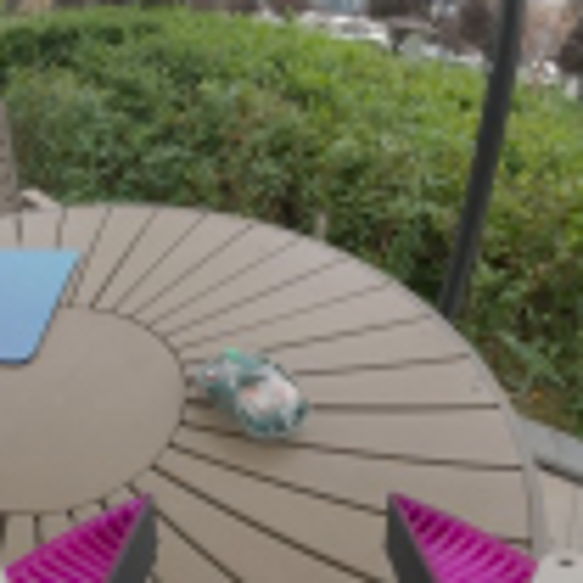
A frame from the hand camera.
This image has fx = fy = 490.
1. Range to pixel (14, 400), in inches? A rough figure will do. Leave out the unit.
14
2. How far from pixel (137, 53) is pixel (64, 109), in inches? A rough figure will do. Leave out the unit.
31
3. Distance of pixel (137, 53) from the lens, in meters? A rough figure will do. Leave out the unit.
2.79
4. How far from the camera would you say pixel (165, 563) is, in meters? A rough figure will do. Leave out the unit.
0.25
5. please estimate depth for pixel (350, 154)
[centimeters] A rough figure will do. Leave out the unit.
180
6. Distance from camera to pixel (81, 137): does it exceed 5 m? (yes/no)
no
